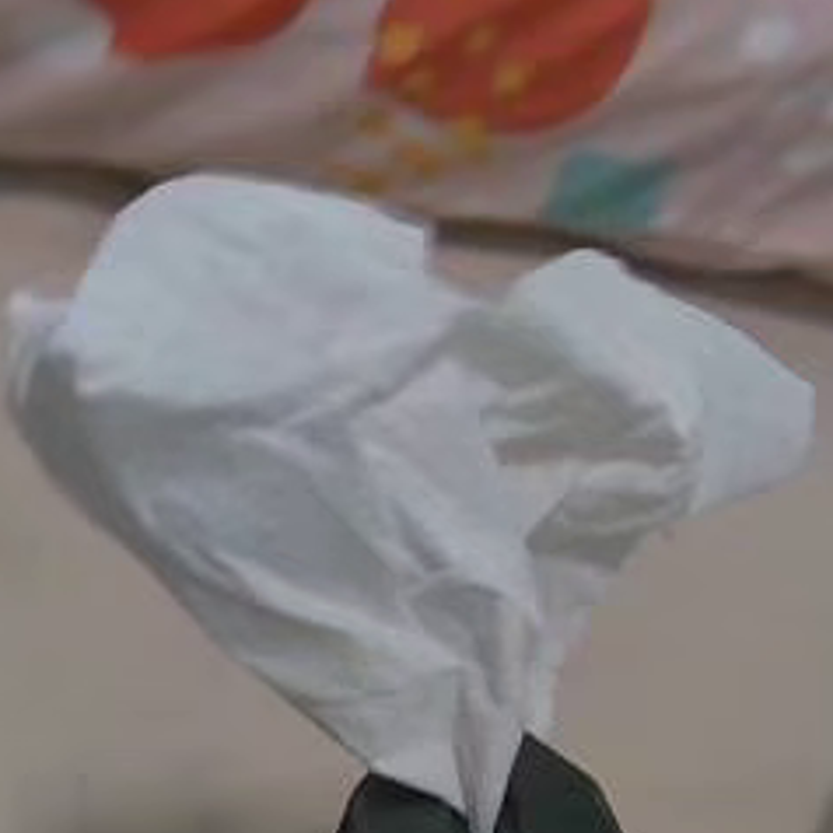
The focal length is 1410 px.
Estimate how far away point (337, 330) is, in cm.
10.2
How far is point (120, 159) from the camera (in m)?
0.384
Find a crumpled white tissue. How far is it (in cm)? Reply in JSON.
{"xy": [397, 484], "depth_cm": 9.9}
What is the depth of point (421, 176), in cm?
39.0
